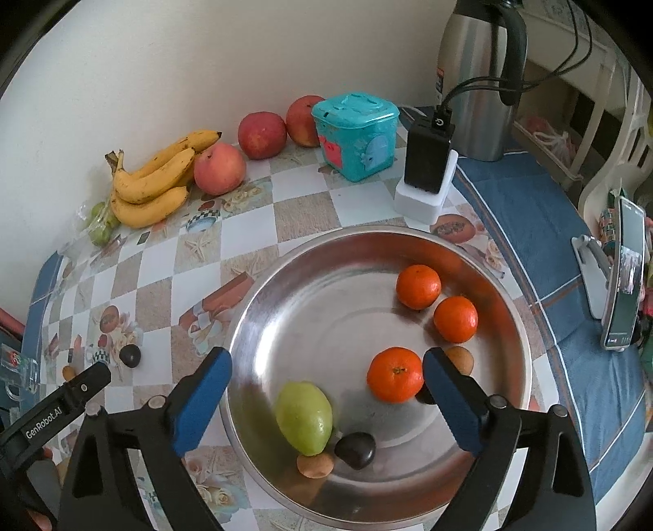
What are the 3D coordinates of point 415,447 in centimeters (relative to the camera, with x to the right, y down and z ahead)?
(6.8, 12.6, 15.0)

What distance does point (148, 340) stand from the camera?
225 mm

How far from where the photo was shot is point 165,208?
0.293m

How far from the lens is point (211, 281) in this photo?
244 mm

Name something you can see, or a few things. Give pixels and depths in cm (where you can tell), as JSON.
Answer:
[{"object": "steel thermos", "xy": [478, 82]}, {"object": "green fruit", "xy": [304, 417], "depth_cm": 14.4}, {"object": "dark plum", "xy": [356, 449], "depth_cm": 14.0}, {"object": "stand", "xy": [590, 284]}, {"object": "teal box", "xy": [355, 135], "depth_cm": 22.3}, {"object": "steel bowl", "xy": [327, 302], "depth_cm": 21.5}]

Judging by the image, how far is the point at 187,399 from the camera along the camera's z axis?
7.0 cm

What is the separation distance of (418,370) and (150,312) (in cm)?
28.1

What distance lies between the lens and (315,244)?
0.206 m

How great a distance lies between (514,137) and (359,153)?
0.350m

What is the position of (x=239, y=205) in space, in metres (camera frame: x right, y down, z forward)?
(-0.107, -0.095, 0.291)

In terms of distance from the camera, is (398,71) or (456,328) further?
(398,71)

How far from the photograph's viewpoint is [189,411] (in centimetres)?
6.8

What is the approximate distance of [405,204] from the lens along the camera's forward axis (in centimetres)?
23.8

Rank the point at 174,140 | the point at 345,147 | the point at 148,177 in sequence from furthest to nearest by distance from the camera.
the point at 174,140, the point at 148,177, the point at 345,147

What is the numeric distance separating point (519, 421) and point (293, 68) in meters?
0.461

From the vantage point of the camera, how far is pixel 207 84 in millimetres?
274

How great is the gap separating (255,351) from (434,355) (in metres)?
0.142

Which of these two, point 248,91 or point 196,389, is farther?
point 248,91
